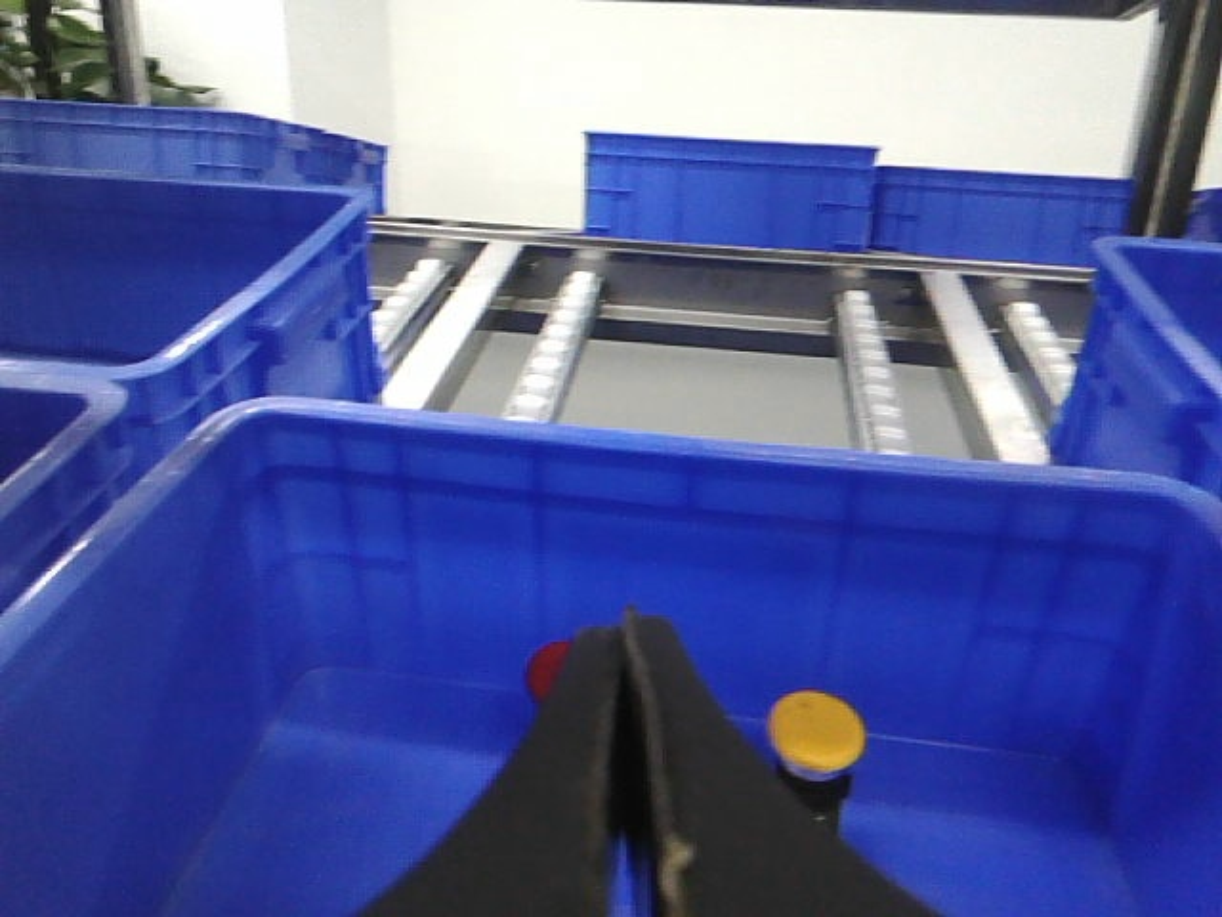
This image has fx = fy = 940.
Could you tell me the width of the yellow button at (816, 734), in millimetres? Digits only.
38
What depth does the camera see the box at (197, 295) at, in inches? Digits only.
30
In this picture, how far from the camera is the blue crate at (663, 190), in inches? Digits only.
56
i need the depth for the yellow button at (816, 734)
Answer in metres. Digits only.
0.38
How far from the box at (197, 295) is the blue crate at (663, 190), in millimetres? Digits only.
825
